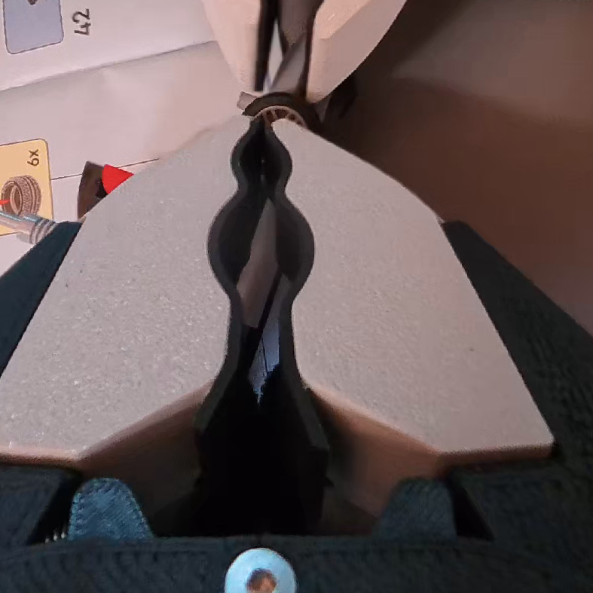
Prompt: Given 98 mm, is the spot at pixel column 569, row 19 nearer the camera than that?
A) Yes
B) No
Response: B

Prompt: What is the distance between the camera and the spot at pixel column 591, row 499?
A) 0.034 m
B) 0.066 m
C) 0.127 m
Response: B

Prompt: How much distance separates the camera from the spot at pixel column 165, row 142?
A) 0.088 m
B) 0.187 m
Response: B

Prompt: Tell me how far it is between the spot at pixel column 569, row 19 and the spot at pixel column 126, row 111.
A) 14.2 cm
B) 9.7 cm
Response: A

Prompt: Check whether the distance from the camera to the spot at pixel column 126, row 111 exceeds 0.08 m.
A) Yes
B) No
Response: A

